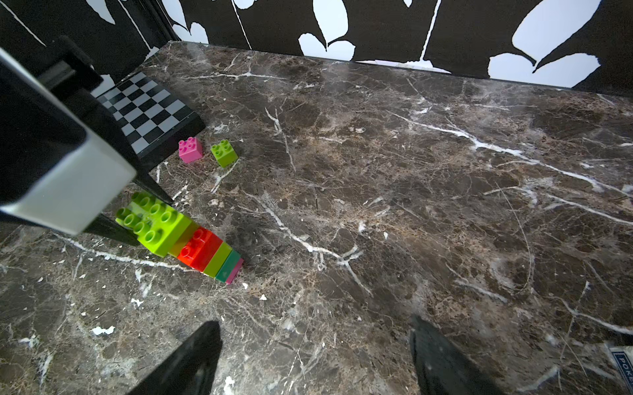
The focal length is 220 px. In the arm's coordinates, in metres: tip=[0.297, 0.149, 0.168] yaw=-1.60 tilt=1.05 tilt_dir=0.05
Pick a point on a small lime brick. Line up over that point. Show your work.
Small lime brick: pixel (223, 151)
Where the gripper would land: (336, 347)
Gap right in the image: about -0.173 m
Gap up in the image: about 0.256 m
Image right, in the arm's axes = (cos(yaw), sin(yaw)) = (cos(-1.60), sin(-1.60)) = (-0.029, -1.000)
Image up, in the arm's axes = (-sin(yaw), cos(yaw)) = (1.000, -0.029)
Move = gap right * image right + gap up * image up = -0.173 * (-0.029, -1.000) + 0.256 * (1.000, -0.029) = (0.261, 0.166) m
New position = tip + move = (0.297, 0.149) + (0.261, 0.166) = (0.558, 0.315) m
Distance to move = sqrt(0.261^2 + 0.166^2) = 0.309 m
Lined up to begin with (within 0.02 m)? 0.309 >= 0.02, so no
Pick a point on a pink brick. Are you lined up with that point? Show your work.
Pink brick: pixel (238, 265)
Where the gripper would land: (336, 347)
Gap right in the image: about -0.111 m
Gap up in the image: about 0.077 m
Image right, in the arm's axes = (cos(yaw), sin(yaw)) = (cos(-1.60), sin(-1.60)) = (-0.029, -1.000)
Image up, in the arm's axes = (-sin(yaw), cos(yaw)) = (1.000, -0.029)
Move = gap right * image right + gap up * image up = -0.111 * (-0.029, -1.000) + 0.077 * (1.000, -0.029) = (0.080, 0.109) m
New position = tip + move = (0.297, 0.149) + (0.080, 0.109) = (0.377, 0.258) m
Distance to move = sqrt(0.080^2 + 0.109^2) = 0.135 m
Lined up (within 0.02 m)? 0.135 >= 0.02, so no
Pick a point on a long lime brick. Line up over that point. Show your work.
Long lime brick: pixel (216, 262)
Where the gripper would land: (336, 347)
Gap right in the image: about -0.111 m
Gap up in the image: about 0.064 m
Image right, in the arm's axes = (cos(yaw), sin(yaw)) = (cos(-1.60), sin(-1.60)) = (-0.029, -1.000)
Image up, in the arm's axes = (-sin(yaw), cos(yaw)) = (1.000, -0.029)
Move = gap right * image right + gap up * image up = -0.111 * (-0.029, -1.000) + 0.064 * (1.000, -0.029) = (0.067, 0.109) m
New position = tip + move = (0.297, 0.149) + (0.067, 0.109) = (0.364, 0.258) m
Distance to move = sqrt(0.067^2 + 0.109^2) = 0.128 m
Lined up to begin with (within 0.02 m)? 0.128 >= 0.02, so no
